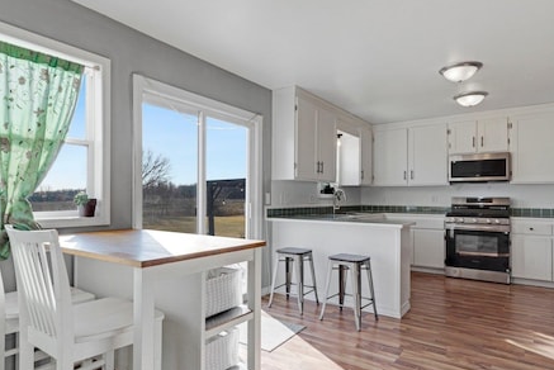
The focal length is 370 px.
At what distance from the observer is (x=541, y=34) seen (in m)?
2.94

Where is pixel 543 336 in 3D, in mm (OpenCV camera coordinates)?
(2183, 1251, 3123)

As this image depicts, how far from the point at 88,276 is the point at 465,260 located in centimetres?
483

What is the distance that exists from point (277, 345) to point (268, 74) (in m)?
2.56

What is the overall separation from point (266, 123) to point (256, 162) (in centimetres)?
50

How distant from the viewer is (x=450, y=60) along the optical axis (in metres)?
3.42

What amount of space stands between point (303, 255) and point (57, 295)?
2653 millimetres

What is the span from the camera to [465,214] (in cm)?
538

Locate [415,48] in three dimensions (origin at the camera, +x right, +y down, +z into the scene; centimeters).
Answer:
(114, -112, 319)

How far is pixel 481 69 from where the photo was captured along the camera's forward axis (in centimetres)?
366

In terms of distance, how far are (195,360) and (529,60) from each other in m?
3.69

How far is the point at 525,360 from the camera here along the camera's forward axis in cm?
265

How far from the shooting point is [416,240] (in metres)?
5.70

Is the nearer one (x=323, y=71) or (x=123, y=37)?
(x=123, y=37)

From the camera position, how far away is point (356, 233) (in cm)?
381

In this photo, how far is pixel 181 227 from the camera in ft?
10.8

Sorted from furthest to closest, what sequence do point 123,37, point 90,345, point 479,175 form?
point 479,175 → point 123,37 → point 90,345

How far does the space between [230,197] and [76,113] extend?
1672 mm

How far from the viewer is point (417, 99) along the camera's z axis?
4.76 meters

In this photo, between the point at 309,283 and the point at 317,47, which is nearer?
the point at 317,47

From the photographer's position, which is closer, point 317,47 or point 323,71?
point 317,47

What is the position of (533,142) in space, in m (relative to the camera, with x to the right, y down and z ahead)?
(3.38, -0.55, 5.12)

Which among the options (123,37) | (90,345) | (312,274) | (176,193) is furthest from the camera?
(312,274)
